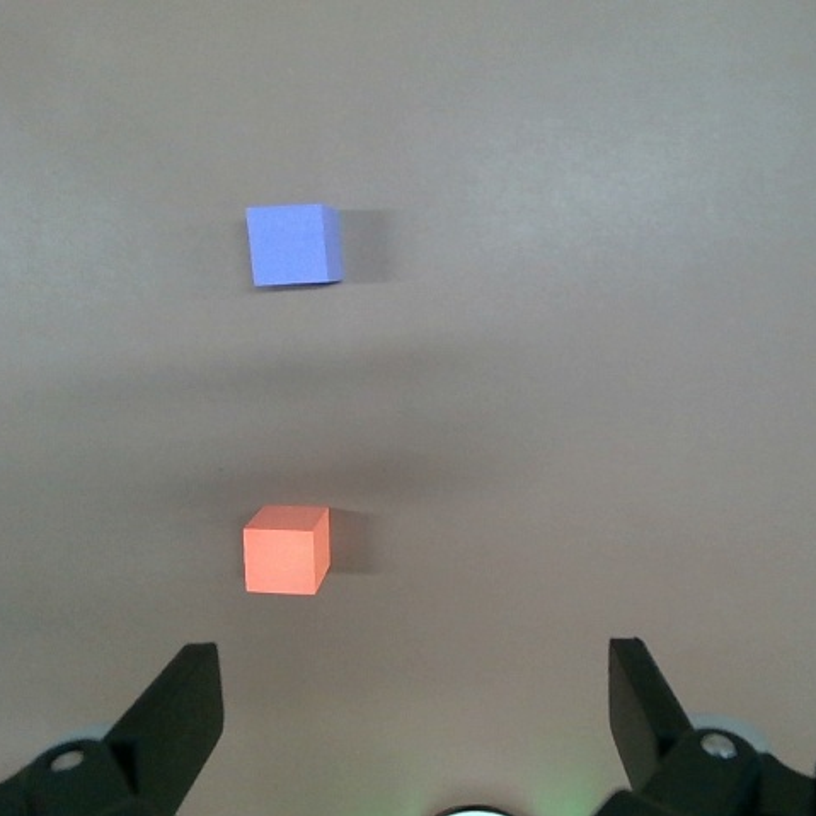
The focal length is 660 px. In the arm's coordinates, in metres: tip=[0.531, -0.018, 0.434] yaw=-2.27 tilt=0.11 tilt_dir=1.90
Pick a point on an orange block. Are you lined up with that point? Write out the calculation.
Orange block: at (287, 537)
Spot straight below the gripper: (469, 376)
Offset right in the image ≈ -0.157 m
Offset up in the image ≈ -0.129 m
Image right, in the arm's axes = (cos(yaw), sin(yaw)) = (cos(-2.27), sin(-2.27)) = (-0.644, -0.765)
Image up, in the arm's axes = (-sin(yaw), cos(yaw)) = (0.765, -0.644)
Move = offset right · image right + offset up · image up = -0.157 · (-0.644, -0.765) + (-0.129) · (0.765, -0.644) = (0.002, 0.203) m
Goal = tip + move = (0.531, -0.018) + (0.002, 0.203) = (0.533, 0.185) m
Length of the move = √(0.002² + 0.203²) = 0.203 m
Lined up (within 0.02 m)? 0.203 ≥ 0.02, so no
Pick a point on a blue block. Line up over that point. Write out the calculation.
Blue block: at (293, 237)
Spot straight below the gripper: (469, 376)
Offset right in the image ≈ -0.134 m
Offset up in the image ≈ 0.120 m
Image right, in the arm's axes = (cos(yaw), sin(yaw)) = (cos(-2.27), sin(-2.27)) = (-0.644, -0.765)
Image up, in the arm's axes = (-sin(yaw), cos(yaw)) = (0.765, -0.644)
Move = offset right · image right + offset up · image up = -0.134 · (-0.644, -0.765) + 0.120 · (0.765, -0.644) = (0.178, 0.025) m
Goal = tip + move = (0.531, -0.018) + (0.178, 0.025) = (0.709, 0.007) m
Length of the move = √(0.178² + 0.025²) = 0.180 m
Lined up to begin with (within 0.02 m)? 0.180 ≥ 0.02, so no
